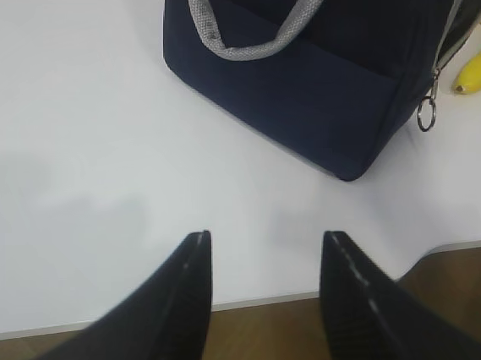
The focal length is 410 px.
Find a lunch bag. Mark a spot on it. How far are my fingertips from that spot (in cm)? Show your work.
Where the fingertips would meet: at (267, 261), depth ≈ 12.0 cm
Lunch bag: at (327, 56), depth ≈ 27.2 cm
Forward = object depth − fingertip depth = 27.2 − 12.0 = 15.2 cm
Right of the fingertips ≈ 4.2 cm
Down from the fingertips ≈ -9.4 cm
Total distance = √(forward² + right² + down²) = √(15.2² + 4.2² + (-9.4)²) = 18.4 cm
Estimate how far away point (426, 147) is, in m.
0.370
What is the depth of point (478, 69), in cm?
41.6
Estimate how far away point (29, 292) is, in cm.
26.9
